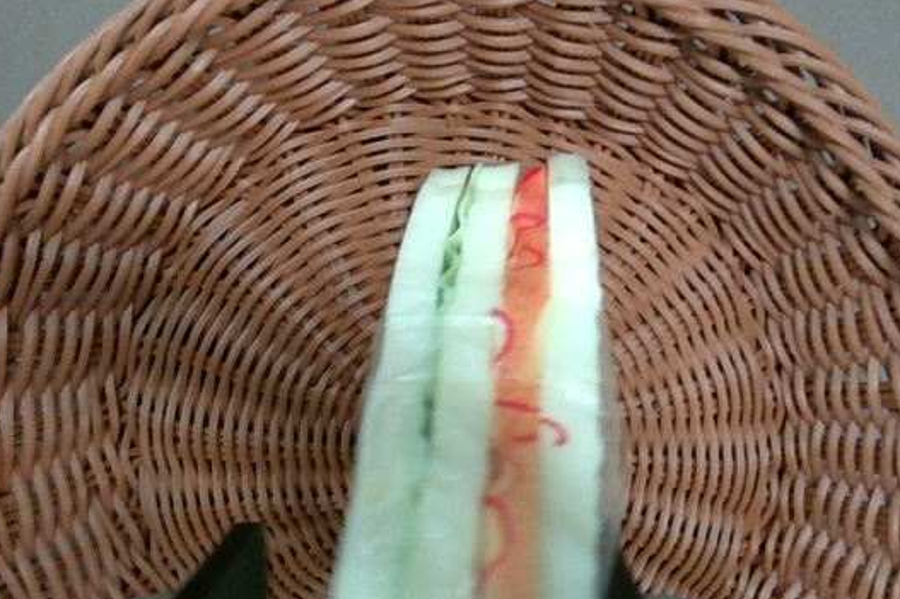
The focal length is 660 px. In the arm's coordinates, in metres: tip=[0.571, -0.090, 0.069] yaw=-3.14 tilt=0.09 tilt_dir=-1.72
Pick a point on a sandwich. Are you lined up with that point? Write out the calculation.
Sandwich: pixel (472, 480)
Spot straight below the gripper: (427, 544)
Gap right in the picture ~ 0.011 m
Gap up in the picture ~ 0.027 m
Picture right, in the arm's axes = (cos(yaw), sin(yaw)) = (cos(-3.14), sin(-3.14)) = (-1.000, -0.002)
Picture up, in the arm's axes = (-sin(yaw), cos(yaw)) = (0.002, -1.000)
Move = gap right * picture right + gap up * picture up = 0.011 * (-1.000, -0.002) + 0.027 * (0.002, -1.000) = (-0.011, -0.027) m
Goal = tip + move = (0.571, -0.090) + (-0.011, -0.027) = (0.560, -0.117) m
Distance to move = sqrt((-0.011)**2 + (-0.027)**2) = 0.029 m
Lined up (within 0.02 m)? 0.029 >= 0.02, so no
